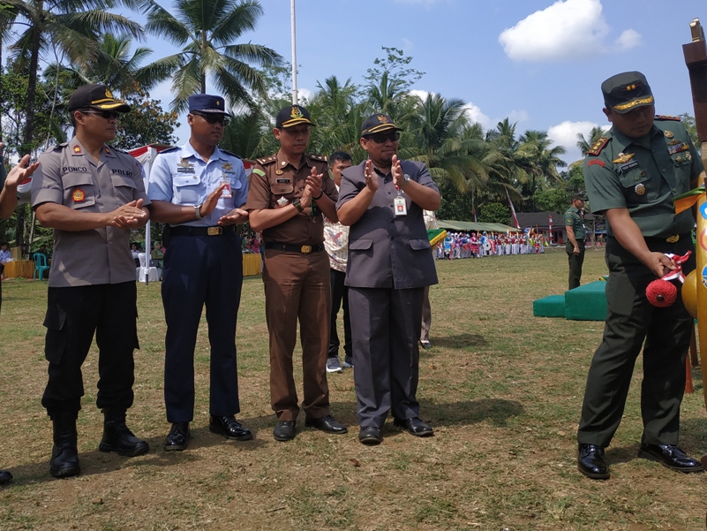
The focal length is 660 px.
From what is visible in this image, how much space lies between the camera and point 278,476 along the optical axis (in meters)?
3.68

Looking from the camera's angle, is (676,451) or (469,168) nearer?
(676,451)

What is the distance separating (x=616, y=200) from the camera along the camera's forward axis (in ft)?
12.0

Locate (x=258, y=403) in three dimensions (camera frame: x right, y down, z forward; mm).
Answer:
(-787, 1135, 5386)

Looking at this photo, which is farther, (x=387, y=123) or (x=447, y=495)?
(x=387, y=123)

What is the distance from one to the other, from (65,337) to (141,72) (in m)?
26.4

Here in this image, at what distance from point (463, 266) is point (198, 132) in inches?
966

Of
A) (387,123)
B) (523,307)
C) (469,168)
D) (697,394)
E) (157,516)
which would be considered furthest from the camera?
(469,168)

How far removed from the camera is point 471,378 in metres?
6.06

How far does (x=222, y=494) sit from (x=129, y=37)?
93.0ft

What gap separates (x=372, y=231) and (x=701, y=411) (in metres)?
2.74

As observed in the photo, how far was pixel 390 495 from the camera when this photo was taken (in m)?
3.38

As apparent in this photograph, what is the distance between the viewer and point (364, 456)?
13.2ft

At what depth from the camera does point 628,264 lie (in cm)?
371

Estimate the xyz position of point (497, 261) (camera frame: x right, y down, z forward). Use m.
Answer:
(6.88, -0.17, 31.76)

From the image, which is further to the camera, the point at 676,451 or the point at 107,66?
the point at 107,66

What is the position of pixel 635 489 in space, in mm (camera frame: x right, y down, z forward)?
(1445, 1144, 3426)

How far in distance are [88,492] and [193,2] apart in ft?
84.4

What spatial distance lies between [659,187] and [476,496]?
1.95 meters

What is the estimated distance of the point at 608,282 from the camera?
3.86 metres

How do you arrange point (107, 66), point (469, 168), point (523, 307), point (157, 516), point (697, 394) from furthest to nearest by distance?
point (469, 168), point (107, 66), point (523, 307), point (697, 394), point (157, 516)

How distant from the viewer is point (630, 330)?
12.1ft

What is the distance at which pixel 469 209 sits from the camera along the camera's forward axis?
62754 millimetres
